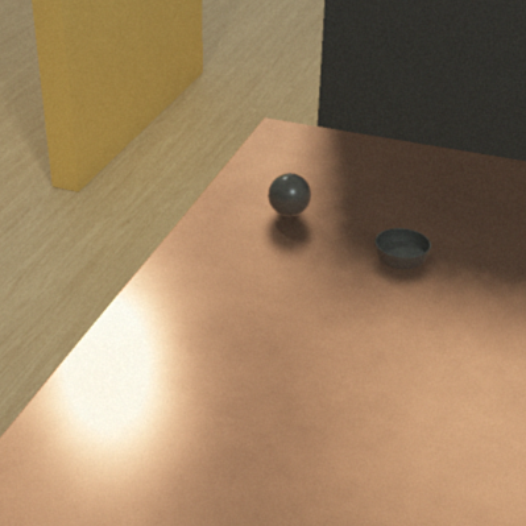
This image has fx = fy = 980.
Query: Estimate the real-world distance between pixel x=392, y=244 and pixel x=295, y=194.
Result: About 0.103 m.
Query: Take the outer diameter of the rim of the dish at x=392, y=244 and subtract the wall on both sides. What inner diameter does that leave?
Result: About 0.048 m.
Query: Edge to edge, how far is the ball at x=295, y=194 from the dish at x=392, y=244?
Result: About 0.080 m.
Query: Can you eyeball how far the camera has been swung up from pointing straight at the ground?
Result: About 56 deg.
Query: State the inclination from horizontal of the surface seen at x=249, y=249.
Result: About 0 deg.
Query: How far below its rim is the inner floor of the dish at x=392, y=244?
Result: About 0.013 m.
